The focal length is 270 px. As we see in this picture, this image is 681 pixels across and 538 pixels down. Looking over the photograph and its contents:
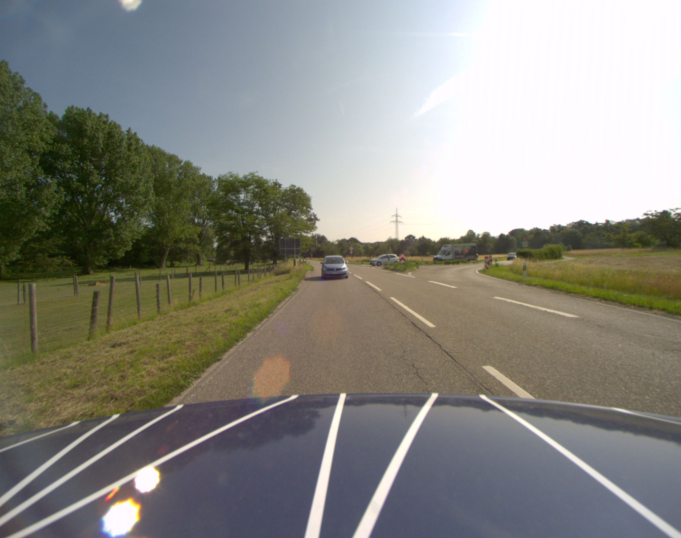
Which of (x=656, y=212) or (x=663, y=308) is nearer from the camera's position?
(x=663, y=308)

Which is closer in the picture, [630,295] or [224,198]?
[630,295]

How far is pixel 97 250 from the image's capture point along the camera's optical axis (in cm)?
5392

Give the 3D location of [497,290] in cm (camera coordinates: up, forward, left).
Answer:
(-89, 1150, -668)

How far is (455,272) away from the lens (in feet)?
74.4

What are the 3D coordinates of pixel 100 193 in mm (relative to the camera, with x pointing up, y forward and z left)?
(14387, 51400, 45389)

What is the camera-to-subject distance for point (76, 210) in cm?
5212

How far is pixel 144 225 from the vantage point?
62.7 m

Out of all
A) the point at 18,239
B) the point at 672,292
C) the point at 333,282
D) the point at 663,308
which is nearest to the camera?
the point at 663,308

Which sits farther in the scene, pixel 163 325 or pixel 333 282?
pixel 333 282

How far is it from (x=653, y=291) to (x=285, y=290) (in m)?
13.3

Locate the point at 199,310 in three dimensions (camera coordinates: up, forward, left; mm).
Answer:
(-1674, 11363, 5832)

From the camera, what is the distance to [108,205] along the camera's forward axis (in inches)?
2303

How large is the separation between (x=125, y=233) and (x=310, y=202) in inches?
1497

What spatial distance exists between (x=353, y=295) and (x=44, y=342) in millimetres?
9998

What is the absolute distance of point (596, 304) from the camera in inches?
324

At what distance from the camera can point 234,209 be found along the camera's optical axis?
43.6 metres

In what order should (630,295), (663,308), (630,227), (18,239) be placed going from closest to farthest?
(663,308), (630,295), (18,239), (630,227)

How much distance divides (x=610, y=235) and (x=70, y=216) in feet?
357

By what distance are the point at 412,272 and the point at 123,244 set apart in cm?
6084

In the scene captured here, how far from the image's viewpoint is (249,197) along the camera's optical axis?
48849mm

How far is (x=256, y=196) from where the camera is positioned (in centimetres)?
4740

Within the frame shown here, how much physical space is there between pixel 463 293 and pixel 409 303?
3.18m
